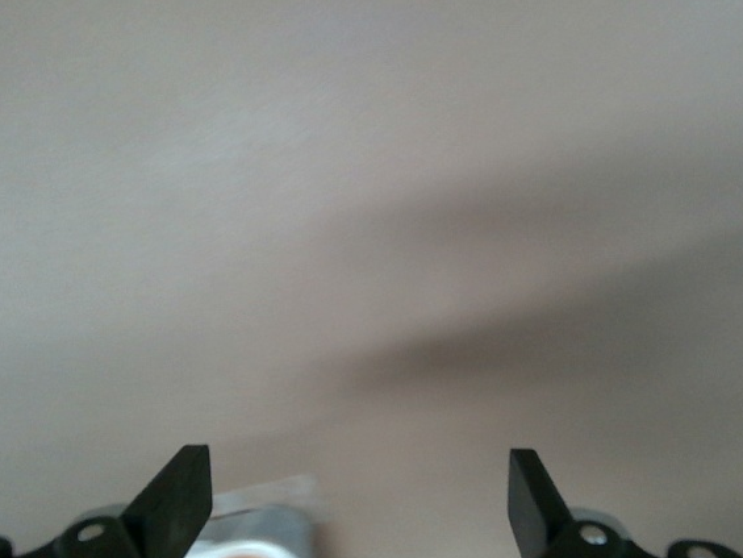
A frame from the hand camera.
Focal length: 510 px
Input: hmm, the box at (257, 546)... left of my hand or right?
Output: The answer is left.
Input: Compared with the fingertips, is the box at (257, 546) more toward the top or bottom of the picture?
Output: The box at (257, 546) is nearer the bottom of the picture than the fingertips.
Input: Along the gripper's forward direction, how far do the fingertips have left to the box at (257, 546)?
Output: Looks like 3.0 in.
